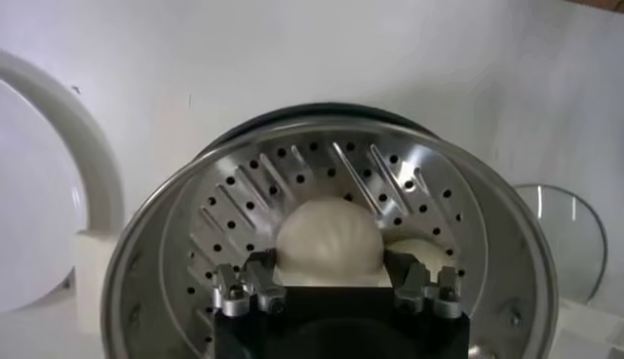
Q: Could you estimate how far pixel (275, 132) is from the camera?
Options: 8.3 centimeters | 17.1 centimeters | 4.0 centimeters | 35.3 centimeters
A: 17.1 centimeters
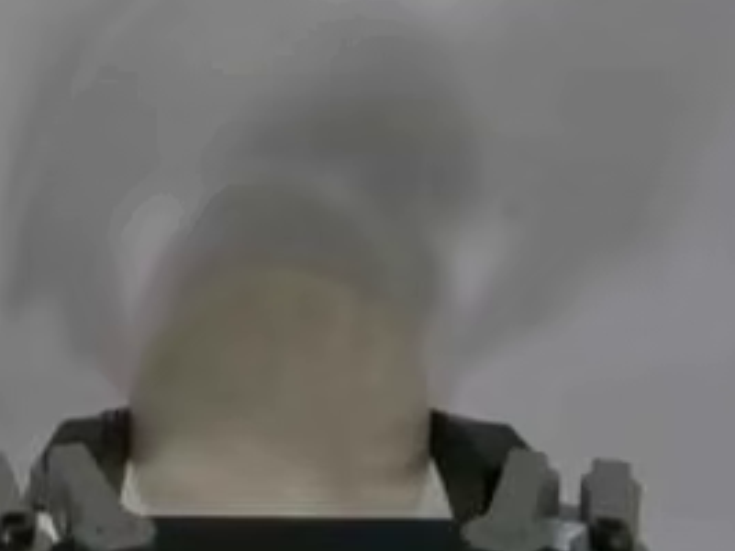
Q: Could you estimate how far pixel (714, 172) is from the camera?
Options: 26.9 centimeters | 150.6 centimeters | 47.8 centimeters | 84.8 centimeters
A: 26.9 centimeters
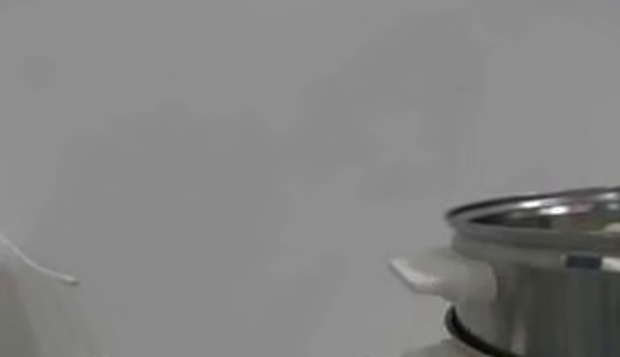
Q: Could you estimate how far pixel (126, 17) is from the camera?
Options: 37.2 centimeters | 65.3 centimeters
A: 65.3 centimeters
